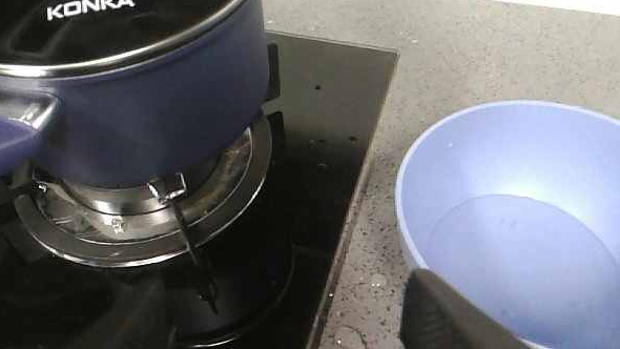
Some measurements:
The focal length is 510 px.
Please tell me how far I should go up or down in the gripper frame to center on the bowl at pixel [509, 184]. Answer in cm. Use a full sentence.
The up/down move of the end effector in its own frame that lines it up with the bowl at pixel [509, 184] is 4.6 cm down.
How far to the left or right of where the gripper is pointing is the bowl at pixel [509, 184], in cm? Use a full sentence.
The lateral offset of the bowl at pixel [509, 184] from the gripper fingertips is 13.5 cm to the right.
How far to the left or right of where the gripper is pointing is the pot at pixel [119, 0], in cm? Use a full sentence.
The lateral offset of the pot at pixel [119, 0] from the gripper fingertips is 7.2 cm to the left.
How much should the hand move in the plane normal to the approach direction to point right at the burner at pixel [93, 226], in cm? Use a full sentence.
The in-plane displacement from the gripper axis to the burner at pixel [93, 226] amounts to 11.9 cm to the left and 7.4 cm down.
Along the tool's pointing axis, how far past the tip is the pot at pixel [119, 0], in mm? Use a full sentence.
Looking down the gripper's axis, the fingertips are behind the pot at pixel [119, 0] by 140 mm.
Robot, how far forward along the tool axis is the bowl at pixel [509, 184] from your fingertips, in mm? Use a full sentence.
In the pointing direction, the distance still to close between the jaws and the bowl at pixel [509, 184] is 188 mm.
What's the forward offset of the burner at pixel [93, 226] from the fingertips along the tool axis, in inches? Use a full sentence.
Along the tool axis, the burner at pixel [93, 226] sits beyond the tool tip by 7.5 in.
